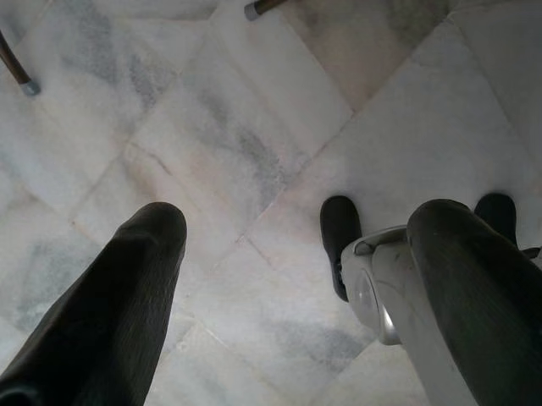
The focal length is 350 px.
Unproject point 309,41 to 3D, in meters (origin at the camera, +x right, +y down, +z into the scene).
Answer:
(0.059, -0.270, 0.572)

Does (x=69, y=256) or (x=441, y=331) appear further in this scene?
(x=69, y=256)

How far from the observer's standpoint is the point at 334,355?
2.047 feet

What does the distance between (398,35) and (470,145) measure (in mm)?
216

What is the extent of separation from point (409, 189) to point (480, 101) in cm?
18.1

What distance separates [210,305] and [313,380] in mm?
234

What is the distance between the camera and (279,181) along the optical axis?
0.60 m

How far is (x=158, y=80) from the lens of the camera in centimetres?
59.4

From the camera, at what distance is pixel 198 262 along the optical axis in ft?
2.04

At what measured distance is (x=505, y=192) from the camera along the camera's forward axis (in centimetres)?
57.6

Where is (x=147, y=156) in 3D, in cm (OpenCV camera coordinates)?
(-22.3, -8.3, 61.0)

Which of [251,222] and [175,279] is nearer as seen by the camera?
[175,279]

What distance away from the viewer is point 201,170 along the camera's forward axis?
0.61 metres

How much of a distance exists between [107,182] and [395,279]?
1.852 ft

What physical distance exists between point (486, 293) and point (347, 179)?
532 millimetres

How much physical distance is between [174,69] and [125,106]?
108 millimetres

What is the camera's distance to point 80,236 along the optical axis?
0.63 meters

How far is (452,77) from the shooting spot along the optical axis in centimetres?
56.2

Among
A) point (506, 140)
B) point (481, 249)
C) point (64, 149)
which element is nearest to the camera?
point (481, 249)

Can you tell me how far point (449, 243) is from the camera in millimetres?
83

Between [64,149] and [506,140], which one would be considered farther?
[64,149]

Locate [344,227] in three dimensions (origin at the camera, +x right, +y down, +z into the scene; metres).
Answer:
(0.115, 0.040, 0.563)

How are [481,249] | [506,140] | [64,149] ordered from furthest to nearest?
[64,149] > [506,140] > [481,249]
